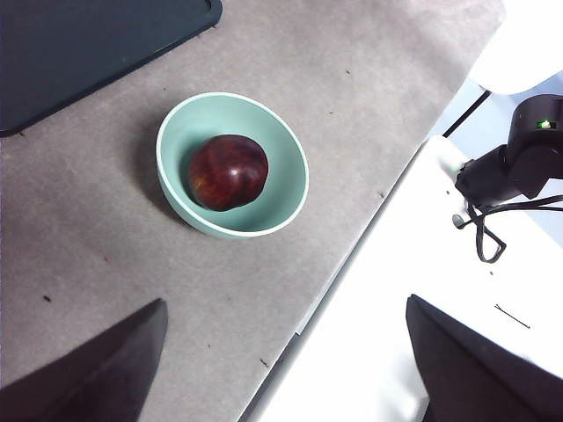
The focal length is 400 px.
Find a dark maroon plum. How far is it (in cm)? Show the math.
Position in the image: (227, 169)
Endpoints: (187, 172), (267, 172)
Span in pixels = 267 - 187 = 80 px
True span ~ 6.1 cm
Depth = focal length * true span / span in pixels = 400 * 6.1 / 80 = 30.5 cm
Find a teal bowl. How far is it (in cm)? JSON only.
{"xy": [204, 116], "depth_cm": 32.9}
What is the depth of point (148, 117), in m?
0.342
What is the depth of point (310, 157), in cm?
40.9
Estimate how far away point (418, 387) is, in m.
0.368
